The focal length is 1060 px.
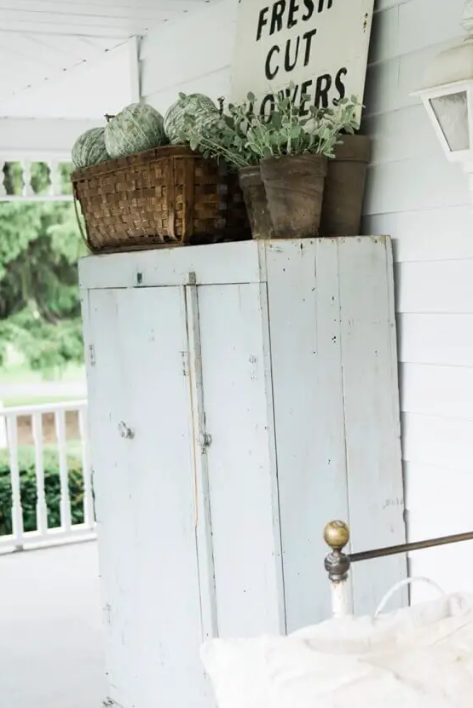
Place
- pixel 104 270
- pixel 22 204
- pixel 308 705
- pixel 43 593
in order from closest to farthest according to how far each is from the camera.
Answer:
pixel 308 705
pixel 104 270
pixel 43 593
pixel 22 204

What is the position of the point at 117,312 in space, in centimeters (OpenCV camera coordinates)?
(-35, -12, 312)

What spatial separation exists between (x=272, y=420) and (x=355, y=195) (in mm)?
643

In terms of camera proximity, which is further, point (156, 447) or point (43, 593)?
point (43, 593)

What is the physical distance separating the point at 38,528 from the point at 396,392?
3.65m

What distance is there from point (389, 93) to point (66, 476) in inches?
146

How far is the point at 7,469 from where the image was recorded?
7.60 metres

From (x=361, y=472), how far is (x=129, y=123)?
1.13 metres

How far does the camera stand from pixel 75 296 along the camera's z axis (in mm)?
10185

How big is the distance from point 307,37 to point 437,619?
5.80 ft

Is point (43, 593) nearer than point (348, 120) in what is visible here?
No

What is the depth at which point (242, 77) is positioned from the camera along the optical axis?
322 cm

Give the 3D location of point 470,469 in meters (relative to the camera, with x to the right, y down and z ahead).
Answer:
(0.56, 0.28, 2.53)

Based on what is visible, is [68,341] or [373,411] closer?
[373,411]

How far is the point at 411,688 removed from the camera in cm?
158

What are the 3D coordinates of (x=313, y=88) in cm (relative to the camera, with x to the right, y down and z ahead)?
(21, -72, 289)

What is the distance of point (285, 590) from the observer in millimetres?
2565

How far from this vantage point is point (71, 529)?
5930 millimetres

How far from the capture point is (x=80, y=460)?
8.43 m

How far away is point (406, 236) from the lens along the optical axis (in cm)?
268

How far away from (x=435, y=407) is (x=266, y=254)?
1.90ft

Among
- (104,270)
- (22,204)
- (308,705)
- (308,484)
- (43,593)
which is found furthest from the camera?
(22,204)

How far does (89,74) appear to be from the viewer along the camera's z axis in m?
4.65
